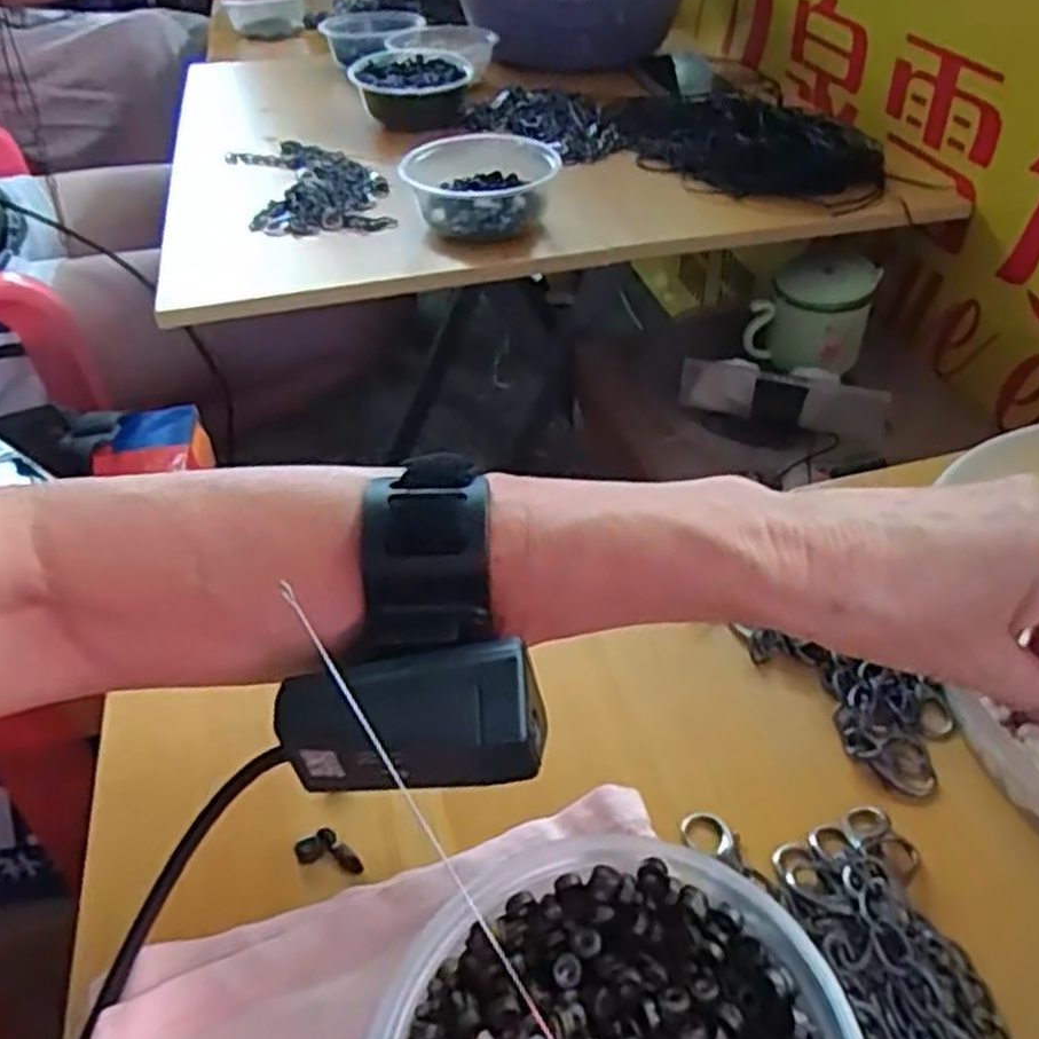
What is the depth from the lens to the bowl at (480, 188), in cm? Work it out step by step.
Edges: (397, 172), (560, 172)
Physical span across the view ≈ 12.1 cm
Span in the image = 560 - 397 = 163 px
Focal length ≈ 900 px
Depth = focal length × physical span / span in the image = 900 × 12.1 / 163 = 66.8 cm
